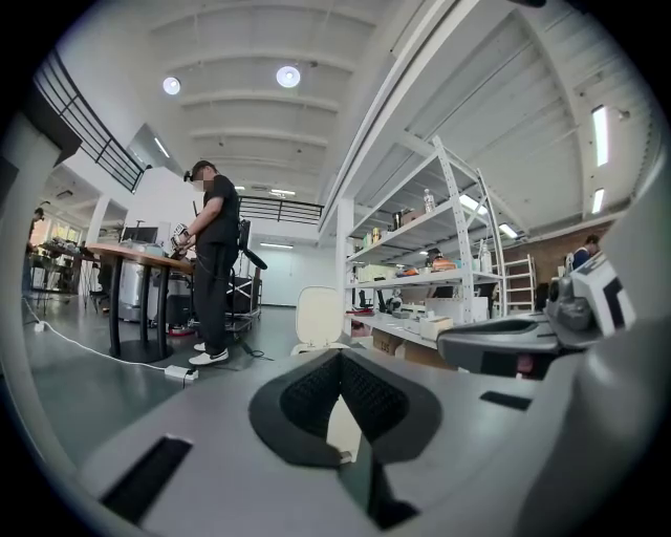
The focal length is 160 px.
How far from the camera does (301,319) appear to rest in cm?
58.7

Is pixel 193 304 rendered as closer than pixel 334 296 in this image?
No

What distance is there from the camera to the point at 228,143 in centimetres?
395.8

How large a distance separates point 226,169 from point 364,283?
7.28 meters

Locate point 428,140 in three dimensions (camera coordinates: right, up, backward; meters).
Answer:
(1.180, 1.694, -1.544)

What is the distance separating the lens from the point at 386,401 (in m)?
0.07

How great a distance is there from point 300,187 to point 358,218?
4.46m

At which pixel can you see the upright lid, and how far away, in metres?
(318, 316), 0.613 metres

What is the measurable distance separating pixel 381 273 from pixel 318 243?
3592 millimetres

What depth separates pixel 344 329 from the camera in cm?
238.9

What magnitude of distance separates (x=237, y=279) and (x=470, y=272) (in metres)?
2.64

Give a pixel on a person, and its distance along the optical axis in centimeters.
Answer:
[216,273], 105.4 centimeters

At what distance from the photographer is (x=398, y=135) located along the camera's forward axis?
1.38 metres

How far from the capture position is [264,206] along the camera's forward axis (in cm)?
461.3

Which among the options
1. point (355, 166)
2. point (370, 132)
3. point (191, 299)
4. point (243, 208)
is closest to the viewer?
point (191, 299)

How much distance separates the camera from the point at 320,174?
5668 millimetres

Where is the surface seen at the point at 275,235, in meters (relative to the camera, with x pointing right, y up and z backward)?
(-1.794, 1.010, -4.359)

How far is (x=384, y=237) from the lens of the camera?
147.5cm

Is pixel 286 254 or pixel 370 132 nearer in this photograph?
pixel 370 132
